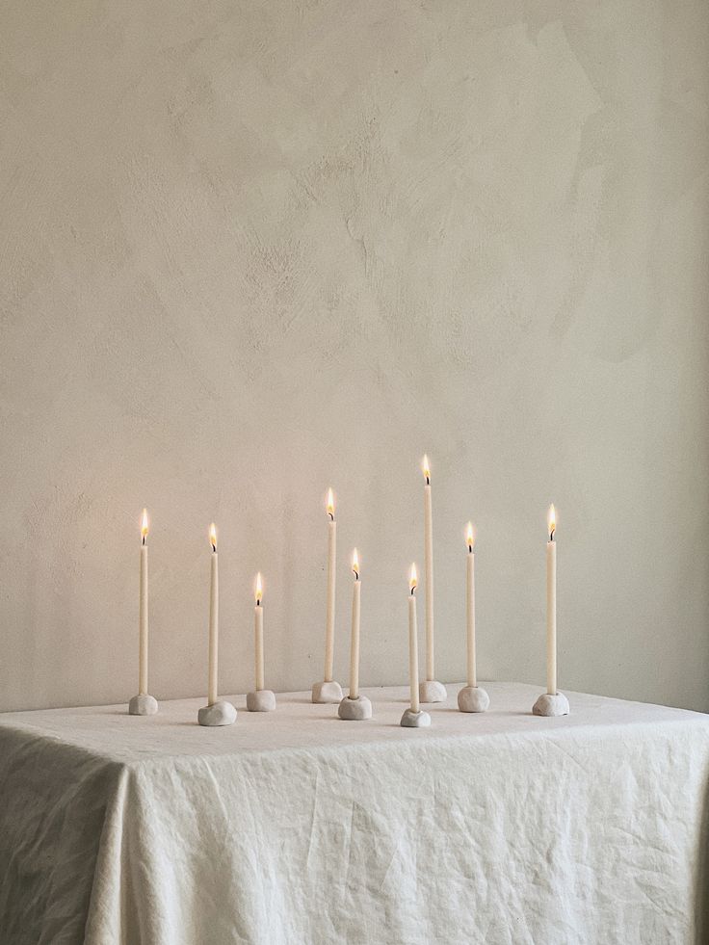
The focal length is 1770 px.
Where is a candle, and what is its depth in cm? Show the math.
Location: (428, 569)
Edge pixels: (426, 456), (430, 679)
Size in the image = √((430 − 426)² + (679 − 456)²) = 223 px
Physical size ≈ 27.0 cm
Distance from the camera = focal length × physical size / size in the image = 1770 × 27.0 / 223 = 214.3 cm
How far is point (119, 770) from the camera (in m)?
1.695
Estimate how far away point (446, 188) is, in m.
2.354
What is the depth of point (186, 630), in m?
2.147
